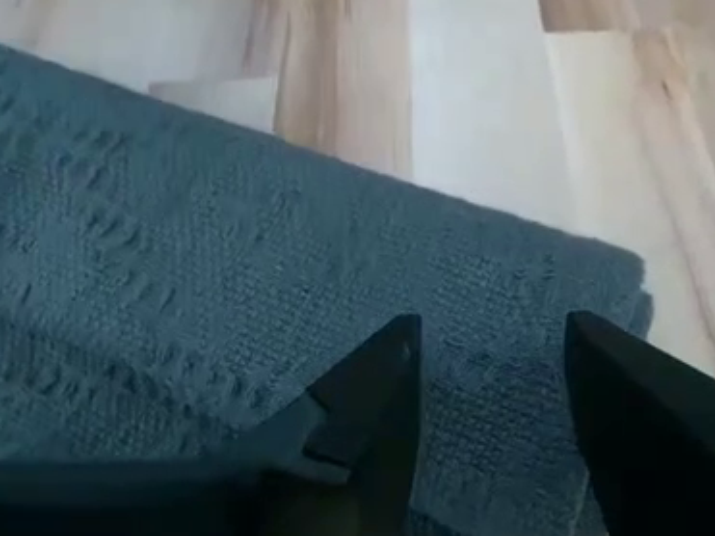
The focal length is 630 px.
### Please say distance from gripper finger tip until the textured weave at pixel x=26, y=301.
10.1cm

